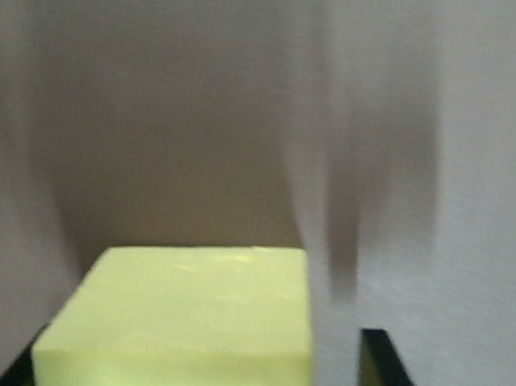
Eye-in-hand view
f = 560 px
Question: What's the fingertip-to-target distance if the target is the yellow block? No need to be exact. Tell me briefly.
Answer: The separation between the fingertips and the yellow block measures 2 inches.

